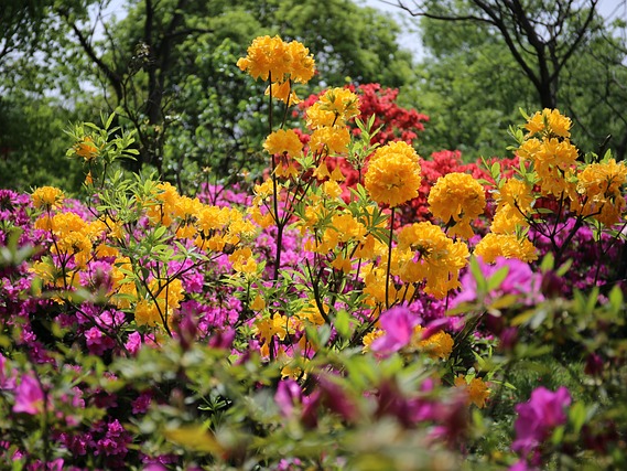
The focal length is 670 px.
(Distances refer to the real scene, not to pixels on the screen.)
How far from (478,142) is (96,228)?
15736 millimetres

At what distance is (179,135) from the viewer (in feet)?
35.8

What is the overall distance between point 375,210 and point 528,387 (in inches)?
104

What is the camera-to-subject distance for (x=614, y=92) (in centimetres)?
1376

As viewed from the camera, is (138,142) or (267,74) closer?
(267,74)

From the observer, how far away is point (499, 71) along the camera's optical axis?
16692mm

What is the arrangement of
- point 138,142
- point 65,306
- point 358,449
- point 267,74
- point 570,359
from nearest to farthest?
point 358,449 → point 267,74 → point 65,306 → point 570,359 → point 138,142

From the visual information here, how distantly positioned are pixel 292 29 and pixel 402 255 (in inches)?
598

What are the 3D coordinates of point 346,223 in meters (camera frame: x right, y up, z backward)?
(0.11, 0.04, -2.23)

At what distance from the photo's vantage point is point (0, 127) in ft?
32.9

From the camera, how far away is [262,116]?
378 inches

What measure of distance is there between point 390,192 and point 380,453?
1339 millimetres

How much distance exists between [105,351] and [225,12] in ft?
48.7

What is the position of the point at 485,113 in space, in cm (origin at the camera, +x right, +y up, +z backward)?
(426, 303, -1670)

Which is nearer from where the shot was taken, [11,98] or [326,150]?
[326,150]

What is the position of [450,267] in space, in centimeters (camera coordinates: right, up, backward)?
(40, -9, -197)

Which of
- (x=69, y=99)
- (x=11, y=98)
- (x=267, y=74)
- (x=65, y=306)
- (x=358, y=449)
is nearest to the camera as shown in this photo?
(x=358, y=449)

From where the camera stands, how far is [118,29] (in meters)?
17.2

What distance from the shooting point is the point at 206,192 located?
21.9 ft

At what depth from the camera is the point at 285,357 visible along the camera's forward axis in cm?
204

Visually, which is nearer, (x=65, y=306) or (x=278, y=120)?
(x=65, y=306)

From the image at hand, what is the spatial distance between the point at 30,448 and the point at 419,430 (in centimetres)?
77

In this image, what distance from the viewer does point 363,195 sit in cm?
226
